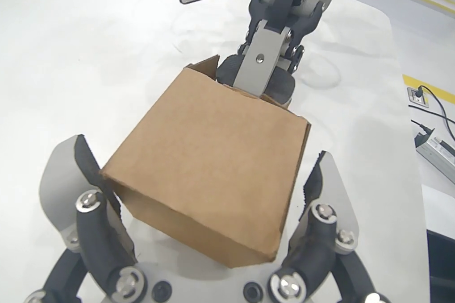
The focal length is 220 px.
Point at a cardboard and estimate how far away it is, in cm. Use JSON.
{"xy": [207, 168], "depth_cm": 10.5}
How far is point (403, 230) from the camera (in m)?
0.180
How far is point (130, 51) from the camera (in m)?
0.252
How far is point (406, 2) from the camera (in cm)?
195.3
